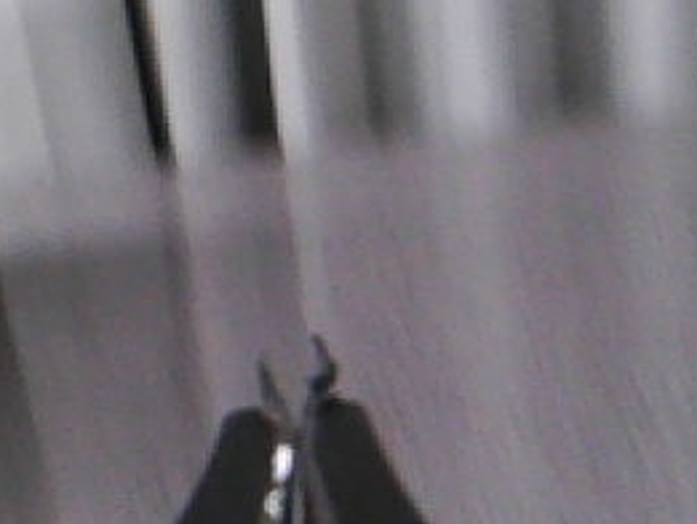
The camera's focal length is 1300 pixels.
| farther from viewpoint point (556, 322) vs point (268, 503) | Point (556, 322). |
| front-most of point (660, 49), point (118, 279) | Point (118, 279). |
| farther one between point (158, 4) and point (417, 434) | Point (158, 4). |
